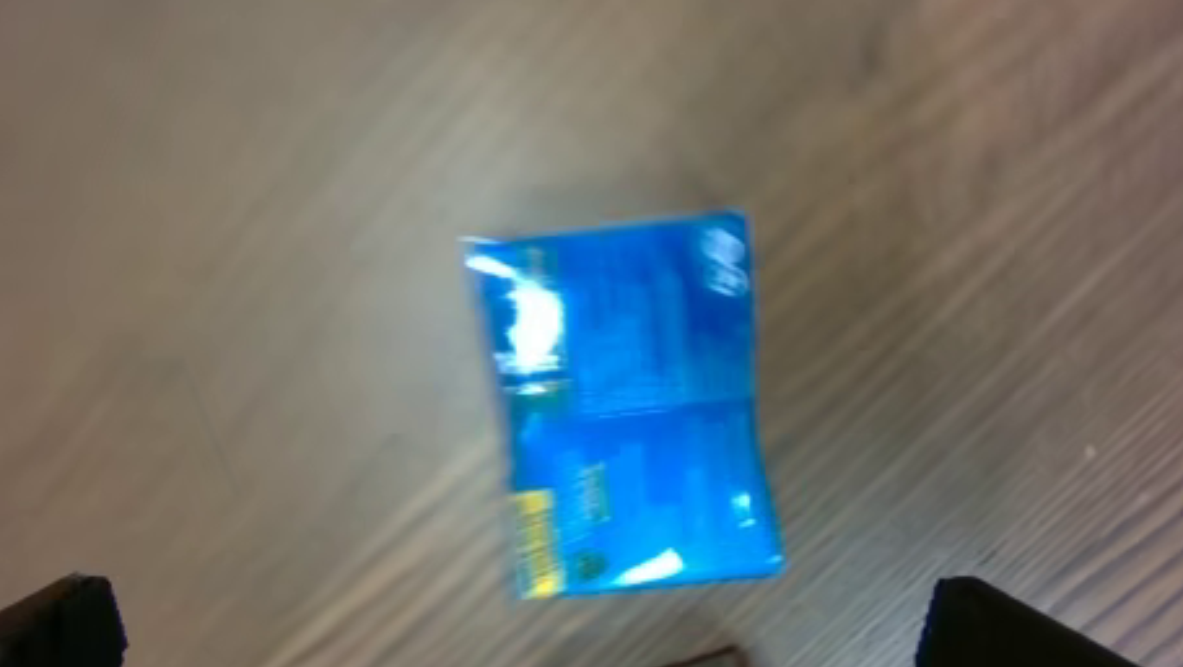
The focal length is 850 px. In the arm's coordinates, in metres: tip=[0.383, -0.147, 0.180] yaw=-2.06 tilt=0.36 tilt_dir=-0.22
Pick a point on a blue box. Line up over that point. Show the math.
Blue box: pixel (616, 304)
Where the gripper would land: (564, 386)
Error right in the picture ≈ 0.015 m
Error up in the picture ≈ 0.025 m
Picture right, in the arm's axes = (cos(yaw), sin(yaw)) = (cos(-2.06), sin(-2.06)) = (-0.470, -0.883)
Picture up, in the arm's axes = (-sin(yaw), cos(yaw)) = (0.883, -0.470)
Move = error right × picture right + error up × picture up = 0.015 × (-0.470, -0.883) + 0.025 × (0.883, -0.470) = (0.015, -0.025) m
New position = tip + move = (0.383, -0.147) + (0.015, -0.025) = (0.398, -0.172) m
Distance to move = √(0.015² + (-0.025)²) = 0.029 m
Lined up before moving (within 0.02 m)? 0.029 ≥ 0.02, so no
